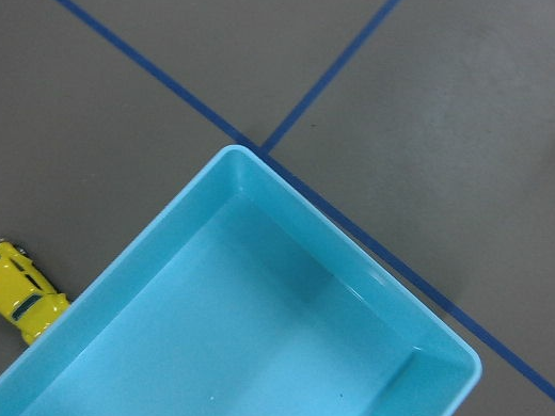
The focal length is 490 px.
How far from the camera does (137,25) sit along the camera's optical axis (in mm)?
498

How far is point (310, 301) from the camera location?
0.452 m

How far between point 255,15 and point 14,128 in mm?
265

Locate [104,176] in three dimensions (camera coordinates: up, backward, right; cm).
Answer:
(3.0, -46.4, -16.5)

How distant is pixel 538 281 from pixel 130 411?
39.4 cm

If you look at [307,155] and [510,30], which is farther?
[510,30]

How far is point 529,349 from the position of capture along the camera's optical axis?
462 mm

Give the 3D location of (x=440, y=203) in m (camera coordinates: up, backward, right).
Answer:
(0.005, -0.484, 0.157)

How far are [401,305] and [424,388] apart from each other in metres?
0.074

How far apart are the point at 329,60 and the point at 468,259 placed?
238mm

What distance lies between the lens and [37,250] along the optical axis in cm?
44.7

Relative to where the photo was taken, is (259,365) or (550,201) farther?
(550,201)

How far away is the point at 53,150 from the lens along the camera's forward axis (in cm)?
46.6

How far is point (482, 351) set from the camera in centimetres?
46.0

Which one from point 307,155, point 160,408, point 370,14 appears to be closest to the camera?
point 160,408

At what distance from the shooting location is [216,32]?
0.501 meters

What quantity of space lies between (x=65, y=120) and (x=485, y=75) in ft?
1.381

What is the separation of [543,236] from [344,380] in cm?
23.8

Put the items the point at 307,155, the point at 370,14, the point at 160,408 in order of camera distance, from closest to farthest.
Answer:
the point at 160,408 < the point at 307,155 < the point at 370,14

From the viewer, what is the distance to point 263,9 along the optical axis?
0.509m

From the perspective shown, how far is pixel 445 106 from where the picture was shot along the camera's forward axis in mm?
503

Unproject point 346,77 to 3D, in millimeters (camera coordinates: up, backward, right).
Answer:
(131, -500, 69)

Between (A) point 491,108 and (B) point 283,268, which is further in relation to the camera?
(A) point 491,108
